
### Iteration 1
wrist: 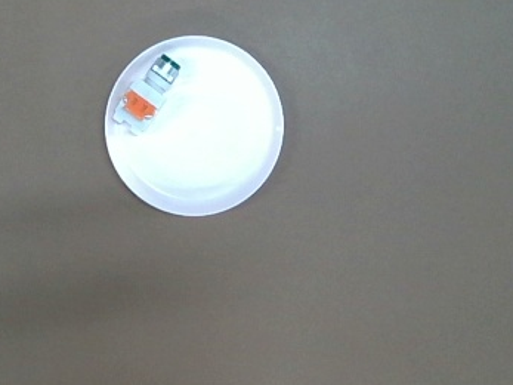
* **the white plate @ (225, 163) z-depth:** 60.8 cm.
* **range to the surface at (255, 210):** 62.2 cm.

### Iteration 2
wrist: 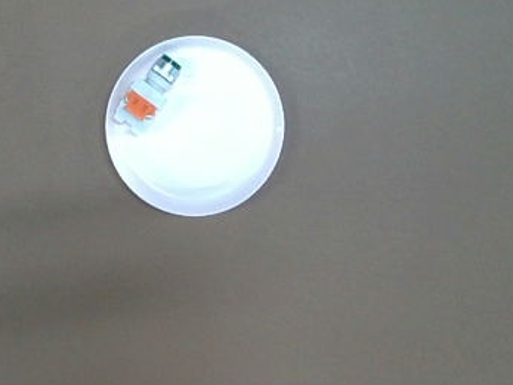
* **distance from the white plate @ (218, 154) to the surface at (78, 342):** 26.1 cm.

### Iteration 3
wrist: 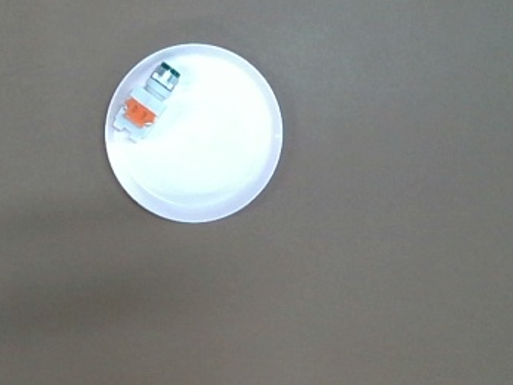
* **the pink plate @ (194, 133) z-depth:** 60.5 cm.

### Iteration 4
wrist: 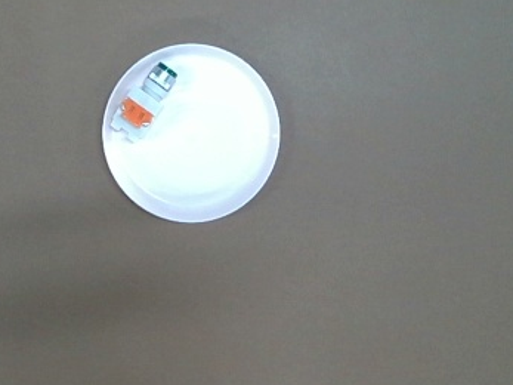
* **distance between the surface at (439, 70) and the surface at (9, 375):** 57.7 cm.
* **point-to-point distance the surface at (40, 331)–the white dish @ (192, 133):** 27.8 cm.
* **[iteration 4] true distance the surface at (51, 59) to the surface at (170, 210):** 20.4 cm.
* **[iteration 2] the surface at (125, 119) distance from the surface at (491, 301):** 44.6 cm.

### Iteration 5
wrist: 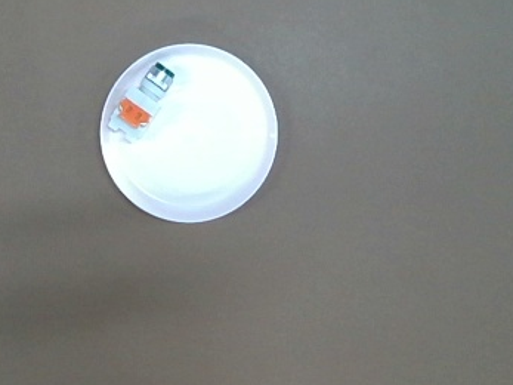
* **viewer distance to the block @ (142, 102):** 57.1 cm.
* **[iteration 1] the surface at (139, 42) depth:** 58.7 cm.
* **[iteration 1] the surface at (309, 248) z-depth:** 63.3 cm.
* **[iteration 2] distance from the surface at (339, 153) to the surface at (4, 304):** 40.1 cm.
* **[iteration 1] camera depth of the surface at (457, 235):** 64.9 cm.
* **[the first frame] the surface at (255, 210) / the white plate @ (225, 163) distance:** 6.1 cm.
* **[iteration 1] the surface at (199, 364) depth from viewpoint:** 63.6 cm.
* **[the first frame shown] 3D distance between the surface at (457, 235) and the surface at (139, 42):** 39.8 cm.
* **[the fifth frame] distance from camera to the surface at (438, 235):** 64.9 cm.
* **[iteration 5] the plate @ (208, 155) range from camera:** 60.9 cm.
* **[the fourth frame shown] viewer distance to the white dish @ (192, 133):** 60.5 cm.
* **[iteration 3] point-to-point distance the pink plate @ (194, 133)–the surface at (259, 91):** 8.1 cm.
